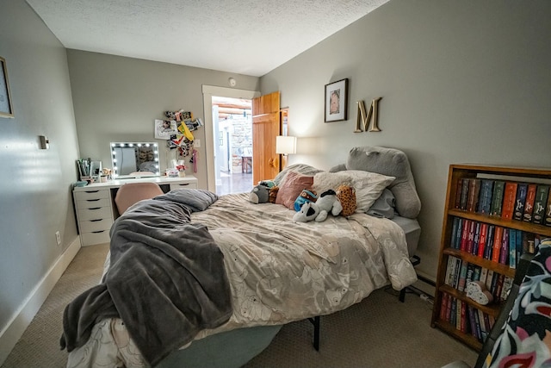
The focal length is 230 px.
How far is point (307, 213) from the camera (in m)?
1.715
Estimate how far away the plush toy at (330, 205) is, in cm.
174.2
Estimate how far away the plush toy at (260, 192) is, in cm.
229.3
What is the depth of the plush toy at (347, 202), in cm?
176.4
